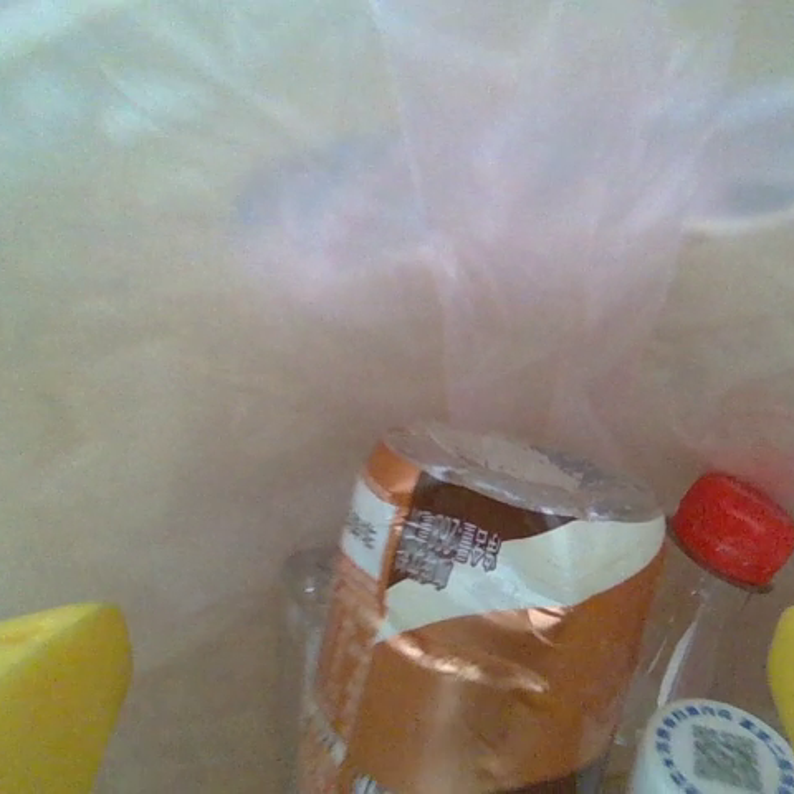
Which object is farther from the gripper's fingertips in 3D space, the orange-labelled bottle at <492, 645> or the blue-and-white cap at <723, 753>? The blue-and-white cap
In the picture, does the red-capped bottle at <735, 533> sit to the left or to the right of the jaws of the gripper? Right
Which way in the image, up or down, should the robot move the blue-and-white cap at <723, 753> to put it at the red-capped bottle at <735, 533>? Up
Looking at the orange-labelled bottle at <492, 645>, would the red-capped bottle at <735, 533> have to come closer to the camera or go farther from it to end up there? Closer
